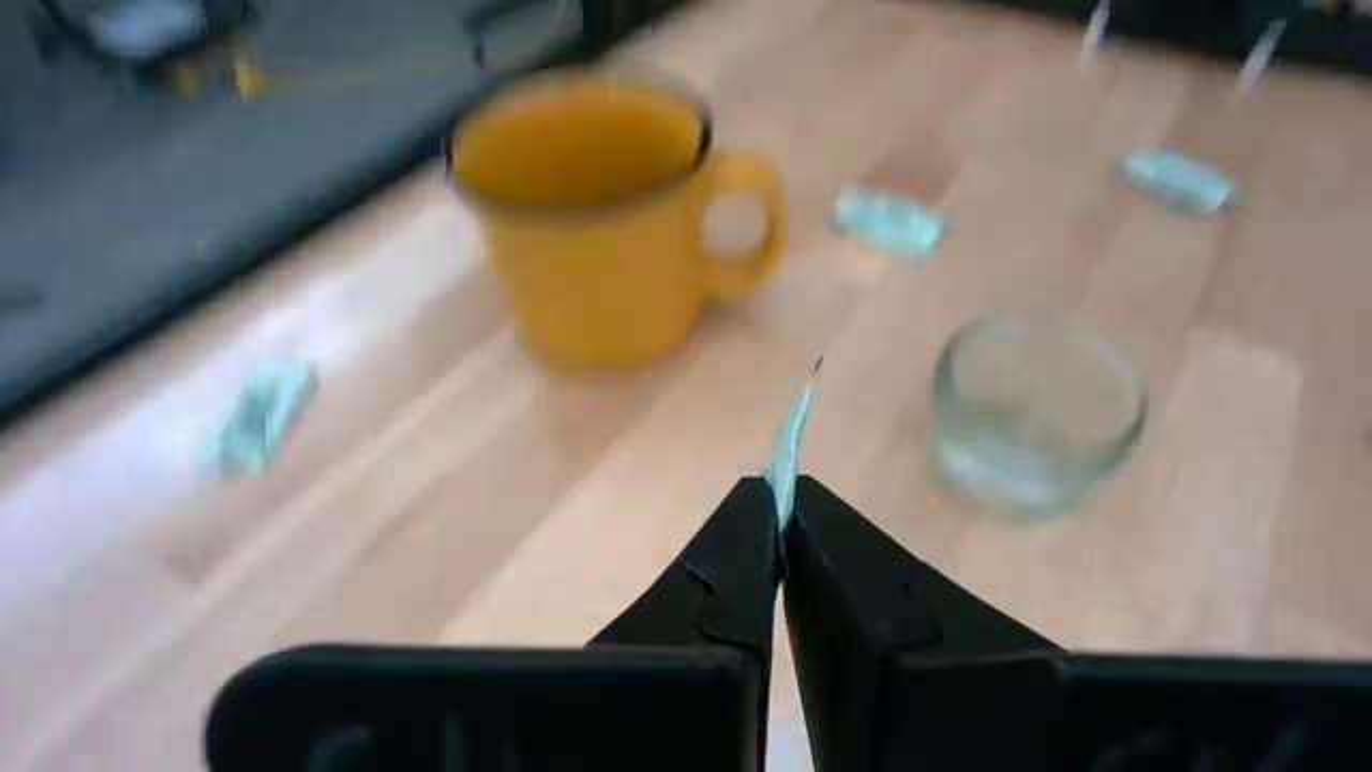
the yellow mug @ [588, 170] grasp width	114 mm.
